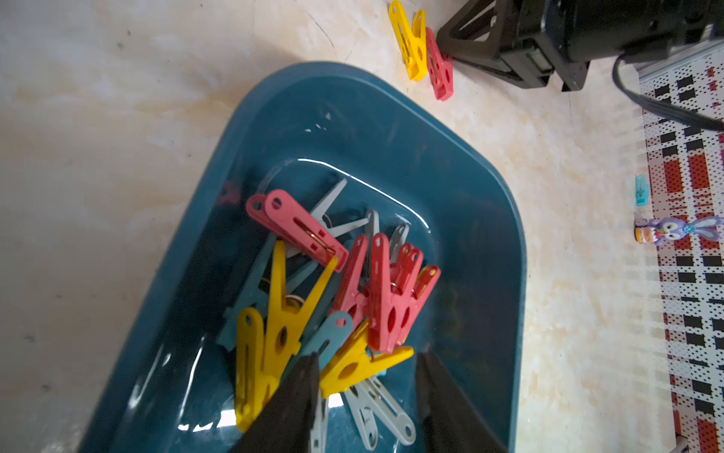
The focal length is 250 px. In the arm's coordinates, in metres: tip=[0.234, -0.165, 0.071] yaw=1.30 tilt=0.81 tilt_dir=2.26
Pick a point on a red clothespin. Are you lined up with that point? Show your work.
Red clothespin: pixel (275, 210)
Spot straight below the gripper: (333, 346)
Offset right in the image ~ -0.031 m
Offset up in the image ~ 0.057 m
Image right, in the arm's axes = (cos(yaw), sin(yaw)) = (cos(1.30), sin(1.30)) = (0.267, 0.964)
Image up, in the arm's axes = (-sin(yaw), cos(yaw)) = (-0.964, 0.267)
Move = offset right * image right + offset up * image up = -0.031 * (0.267, 0.964) + 0.057 * (-0.964, 0.267) = (-0.063, -0.015) m
Goal = tip + move = (0.234, -0.165) + (-0.063, -0.015) = (0.171, -0.180) m
Distance to move = sqrt((-0.063)**2 + (-0.015)**2) = 0.065 m
Lined up (within 0.02 m)? 0.065 >= 0.02, so no
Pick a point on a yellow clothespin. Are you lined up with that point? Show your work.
Yellow clothespin: pixel (411, 38)
Spot straight below the gripper: (333, 346)
Offset right in the image ~ 0.066 m
Offset up in the image ~ 0.199 m
Image right, in the arm's axes = (cos(yaw), sin(yaw)) = (cos(1.30), sin(1.30)) = (0.267, 0.964)
Image up, in the arm's axes = (-sin(yaw), cos(yaw)) = (-0.964, 0.267)
Move = offset right * image right + offset up * image up = 0.066 * (0.267, 0.964) + 0.199 * (-0.964, 0.267) = (-0.174, 0.117) m
Goal = tip + move = (0.234, -0.165) + (-0.174, 0.117) = (0.060, -0.048) m
Distance to move = sqrt((-0.174)**2 + 0.117**2) = 0.210 m
Lined up (within 0.02 m)? 0.210 >= 0.02, so no
